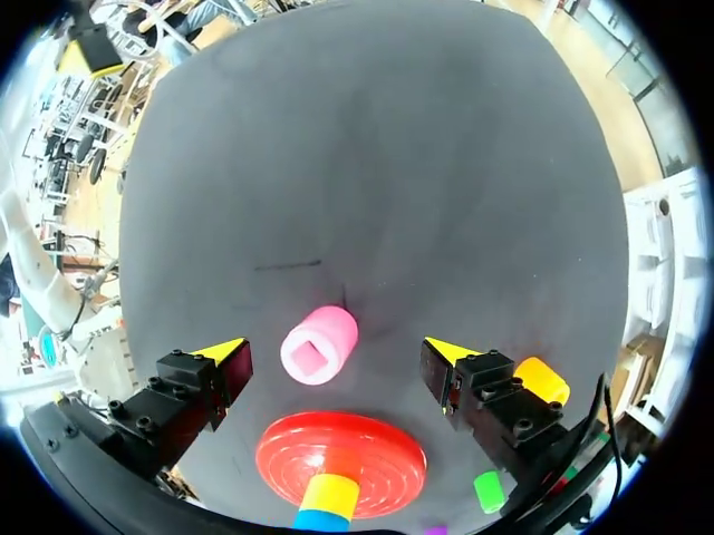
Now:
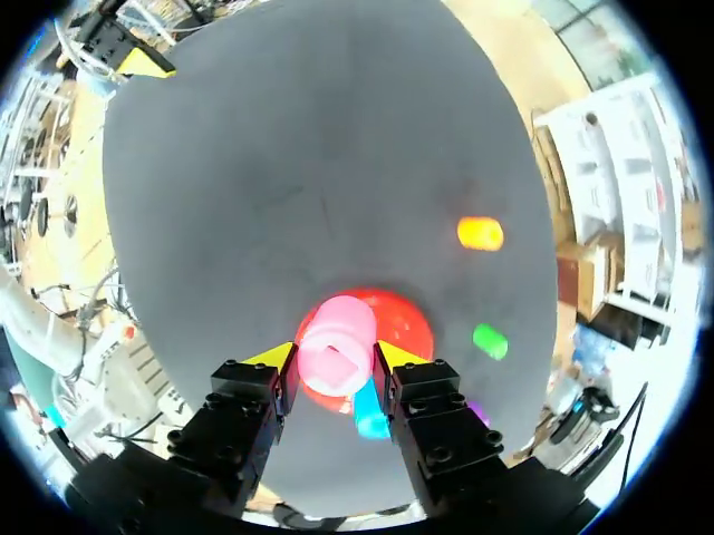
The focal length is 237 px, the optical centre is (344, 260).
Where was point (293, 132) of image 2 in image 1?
[326, 173]
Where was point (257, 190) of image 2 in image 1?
[258, 246]
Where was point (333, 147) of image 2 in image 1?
[378, 213]
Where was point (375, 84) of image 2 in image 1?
[464, 124]
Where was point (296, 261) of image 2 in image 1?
hidden
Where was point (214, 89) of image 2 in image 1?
[247, 90]
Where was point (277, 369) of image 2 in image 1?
on the gripper
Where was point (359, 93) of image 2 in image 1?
[438, 133]
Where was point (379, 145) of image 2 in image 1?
[451, 227]
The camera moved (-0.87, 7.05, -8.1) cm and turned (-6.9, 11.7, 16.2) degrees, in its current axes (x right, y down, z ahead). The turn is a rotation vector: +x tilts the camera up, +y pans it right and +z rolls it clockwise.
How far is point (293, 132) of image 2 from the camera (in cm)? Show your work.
In image 1: (326, 173)
Lens distortion: too large to triangulate
Depth by eye ≈ 22.9 cm
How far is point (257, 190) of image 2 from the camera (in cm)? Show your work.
In image 1: (258, 246)
Lens distortion: too large to triangulate
Depth by eye ≈ 23.8 cm
